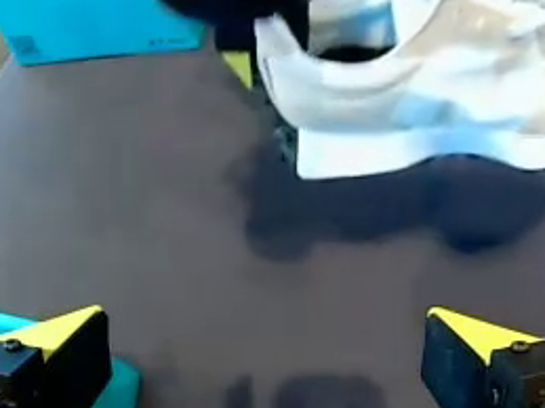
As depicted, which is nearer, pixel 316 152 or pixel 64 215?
pixel 316 152

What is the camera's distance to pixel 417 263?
0.39 meters

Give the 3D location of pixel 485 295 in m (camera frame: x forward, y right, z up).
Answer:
(0.370, 0.193, -0.088)

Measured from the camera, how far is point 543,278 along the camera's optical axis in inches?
14.51

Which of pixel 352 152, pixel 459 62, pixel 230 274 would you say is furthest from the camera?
pixel 230 274

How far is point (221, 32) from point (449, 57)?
5.34 inches

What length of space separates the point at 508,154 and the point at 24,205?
485 millimetres

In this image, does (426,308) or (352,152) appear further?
(426,308)

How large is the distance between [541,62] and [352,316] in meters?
0.26

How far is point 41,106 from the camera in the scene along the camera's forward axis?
1.778 ft

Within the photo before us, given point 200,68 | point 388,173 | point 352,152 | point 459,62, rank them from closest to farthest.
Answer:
1. point 459,62
2. point 352,152
3. point 388,173
4. point 200,68

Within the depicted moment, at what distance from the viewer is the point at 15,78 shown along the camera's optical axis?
0.58 meters

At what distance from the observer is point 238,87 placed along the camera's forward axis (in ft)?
1.71

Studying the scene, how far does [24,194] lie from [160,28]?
0.897 feet

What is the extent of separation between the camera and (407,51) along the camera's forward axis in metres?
0.21

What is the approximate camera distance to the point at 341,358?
35.8 cm

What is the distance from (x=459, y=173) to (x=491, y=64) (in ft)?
0.80

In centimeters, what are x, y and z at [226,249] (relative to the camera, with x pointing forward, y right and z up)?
(41.9, -4.3, -4.3)

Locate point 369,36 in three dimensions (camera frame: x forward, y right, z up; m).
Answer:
(0.280, 0.066, 0.112)

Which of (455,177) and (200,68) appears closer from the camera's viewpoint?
(455,177)

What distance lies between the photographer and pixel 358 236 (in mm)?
413

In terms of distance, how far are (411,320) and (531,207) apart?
17.9cm

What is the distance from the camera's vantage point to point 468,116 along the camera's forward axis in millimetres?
233
